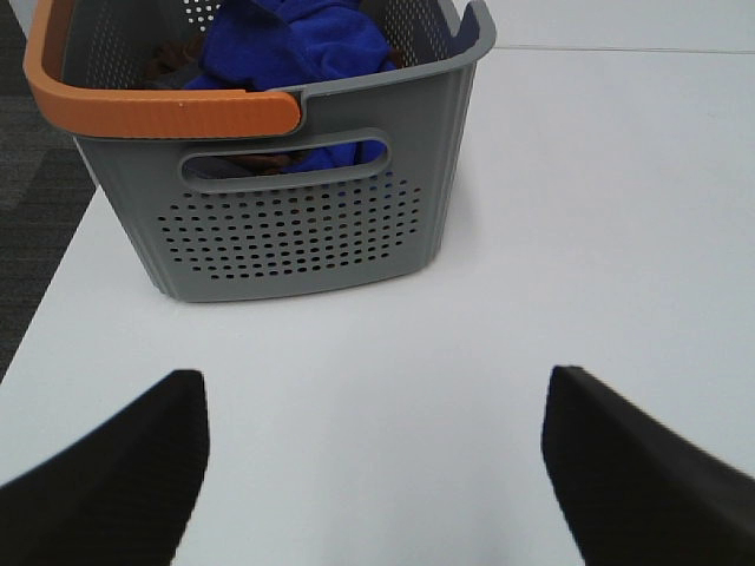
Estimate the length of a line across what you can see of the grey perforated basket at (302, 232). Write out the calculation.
Real size ≈ 24.1 cm
Edge pixels: (138, 253), (468, 99)
Size in pixels = √((468 − 138)² + (253 − 99)²) = 364 px
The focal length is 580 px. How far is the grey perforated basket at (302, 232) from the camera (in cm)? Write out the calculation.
Distance = focal length × real size / size in pixels = 580 × 24.1 / 364 = 38.4 cm
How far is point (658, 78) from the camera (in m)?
0.655
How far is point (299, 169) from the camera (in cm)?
46.4
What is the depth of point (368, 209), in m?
0.385
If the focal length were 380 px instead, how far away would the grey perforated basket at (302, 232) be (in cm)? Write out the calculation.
Distance = focal length × real size / size in pixels = 380 × 24.1 / 364 = 25.2 cm
